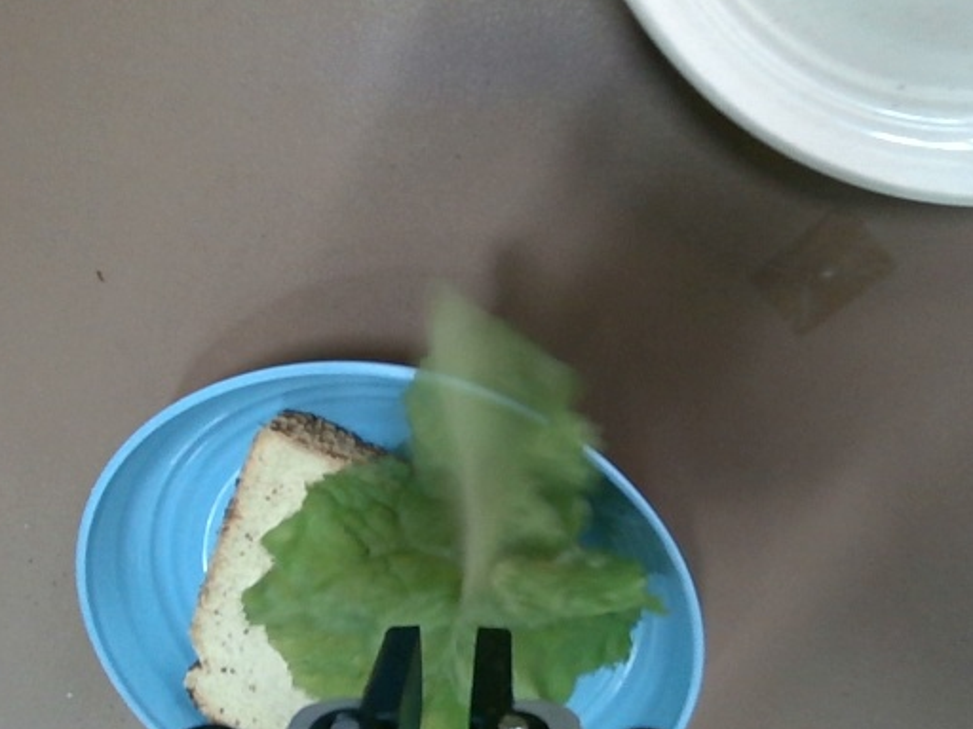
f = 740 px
**Quick check: fingertips to the lettuce at pixel 451,538, along the approach axis, how far in cm? A rough figure will do.**
4 cm

**Quick check: fingertips to the blue plate at pixel 151,519, along the approach axis, how far in cm? A rough figure will do.**
7 cm

**In this wrist-cam shot, is the blue plate at pixel 151,519 on the left or the right side of the fingers?**
Left

**how much sideways and how much vertical for the gripper to target the lettuce at pixel 451,538
In cm, please. A rough figure will do.**
Left: 0 cm and up: 2 cm

**Does the robot need to move its hand up or down, as its camera sees things, to point at the blue plate at pixel 151,519?**
Up

